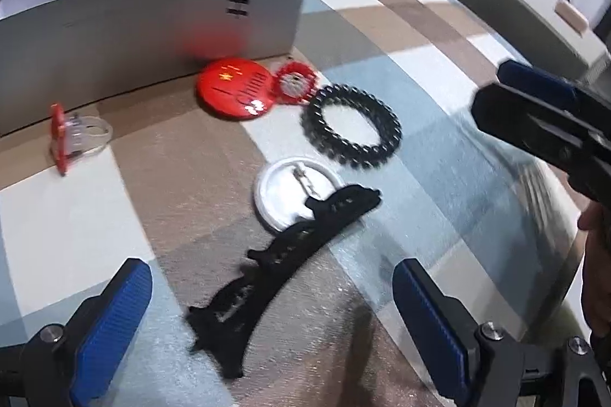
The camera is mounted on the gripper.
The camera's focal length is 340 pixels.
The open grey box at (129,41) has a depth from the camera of 143 millimetres.
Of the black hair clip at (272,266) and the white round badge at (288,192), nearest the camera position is the black hair clip.
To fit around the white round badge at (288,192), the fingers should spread 25 millimetres.
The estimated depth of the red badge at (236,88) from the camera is 170 millimetres.
